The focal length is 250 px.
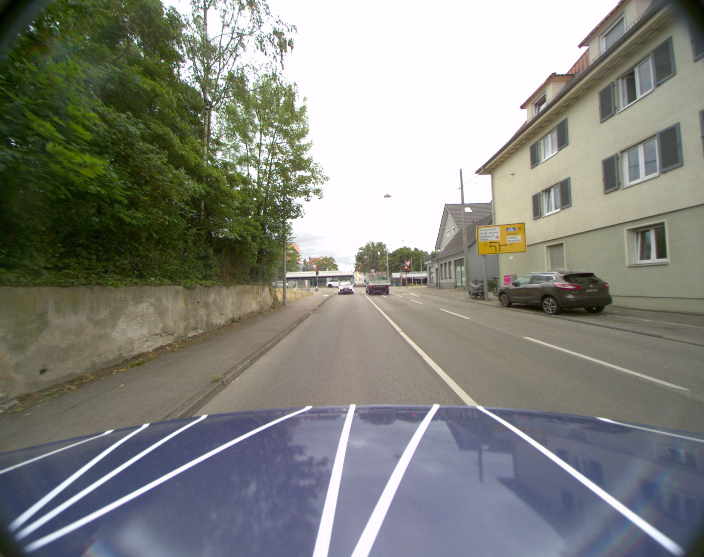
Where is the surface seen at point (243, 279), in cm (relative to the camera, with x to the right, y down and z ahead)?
(-468, -8, 1050)

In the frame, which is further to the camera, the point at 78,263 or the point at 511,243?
the point at 511,243

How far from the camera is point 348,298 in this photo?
21605 mm

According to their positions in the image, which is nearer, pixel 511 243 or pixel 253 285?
pixel 253 285

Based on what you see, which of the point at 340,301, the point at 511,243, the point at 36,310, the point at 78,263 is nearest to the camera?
the point at 36,310

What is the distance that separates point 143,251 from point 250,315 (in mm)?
5709

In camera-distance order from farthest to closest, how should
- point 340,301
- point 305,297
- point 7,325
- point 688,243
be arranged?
point 305,297
point 340,301
point 688,243
point 7,325

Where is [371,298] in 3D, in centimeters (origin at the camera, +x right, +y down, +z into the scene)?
(146, 141, 2032)

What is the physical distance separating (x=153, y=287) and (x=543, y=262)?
16.9 meters

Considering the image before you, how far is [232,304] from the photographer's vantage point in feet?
30.4

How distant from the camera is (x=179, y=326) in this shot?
21.2 ft

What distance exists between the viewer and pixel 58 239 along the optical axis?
3.78 metres

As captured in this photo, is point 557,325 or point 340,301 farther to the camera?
point 340,301

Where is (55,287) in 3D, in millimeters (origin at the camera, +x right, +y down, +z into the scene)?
(-4612, 88, 3820)

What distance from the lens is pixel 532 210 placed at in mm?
13962

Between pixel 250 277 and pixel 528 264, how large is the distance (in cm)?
1556

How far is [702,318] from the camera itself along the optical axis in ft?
24.0

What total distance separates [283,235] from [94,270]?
31.9ft

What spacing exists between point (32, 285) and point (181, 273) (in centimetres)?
313

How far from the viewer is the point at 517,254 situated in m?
15.7

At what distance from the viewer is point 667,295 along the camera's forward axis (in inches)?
323

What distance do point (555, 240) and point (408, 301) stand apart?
871cm

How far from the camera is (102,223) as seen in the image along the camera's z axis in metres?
4.32
